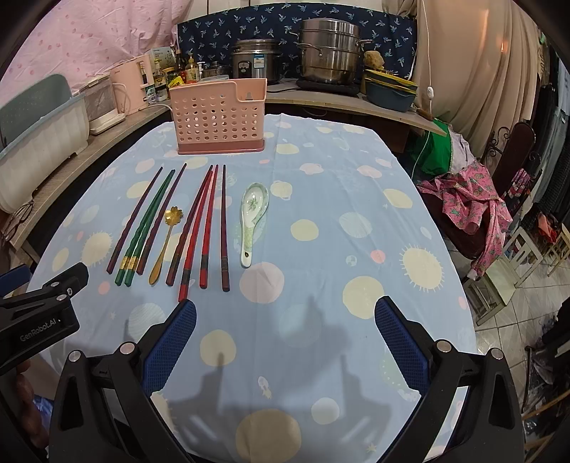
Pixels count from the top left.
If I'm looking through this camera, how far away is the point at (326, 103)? 664 millimetres
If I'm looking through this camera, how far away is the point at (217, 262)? 236 millimetres
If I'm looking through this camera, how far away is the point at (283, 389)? 153 millimetres
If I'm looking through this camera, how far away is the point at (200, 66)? 934 millimetres
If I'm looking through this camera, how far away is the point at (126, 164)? 383 millimetres
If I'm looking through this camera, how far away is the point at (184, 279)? 215 millimetres
